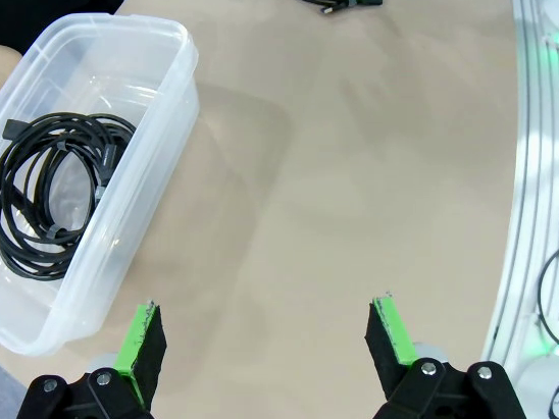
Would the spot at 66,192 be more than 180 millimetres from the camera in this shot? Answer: yes
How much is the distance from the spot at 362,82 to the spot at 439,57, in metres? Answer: ~0.118 metres
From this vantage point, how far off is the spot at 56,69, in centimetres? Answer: Maybe 36.8 centimetres.
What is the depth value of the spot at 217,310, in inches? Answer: Roughly 13.6 inches.
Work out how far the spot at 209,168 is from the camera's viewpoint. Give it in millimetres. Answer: 390 millimetres or so.
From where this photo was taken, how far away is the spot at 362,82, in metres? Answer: About 0.413 metres.
